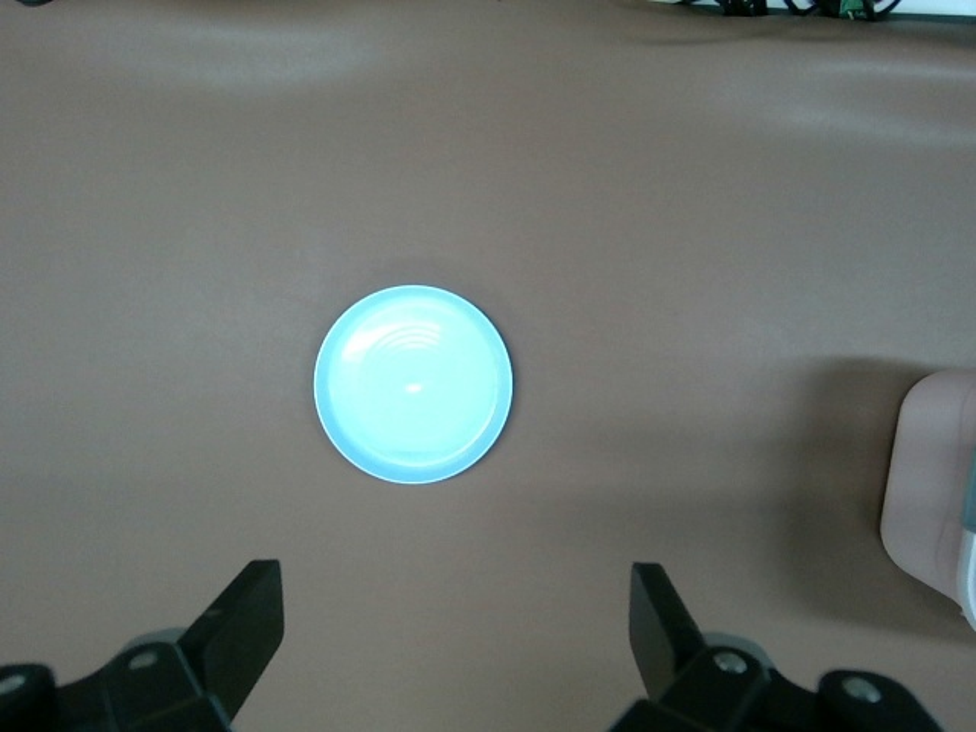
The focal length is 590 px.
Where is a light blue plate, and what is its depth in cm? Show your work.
Position in the image: (412, 366)
Opposite edges: (314, 384), (511, 384)
Span in pixels = 511 − 314 = 197 px
True span ≈ 18.4 cm
Depth = focal length × true span ÷ span in pixels = 590 × 18.4 ÷ 197 = 55.1 cm
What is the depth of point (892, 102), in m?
0.566
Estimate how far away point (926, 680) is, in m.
0.565
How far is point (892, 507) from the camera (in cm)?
54.0
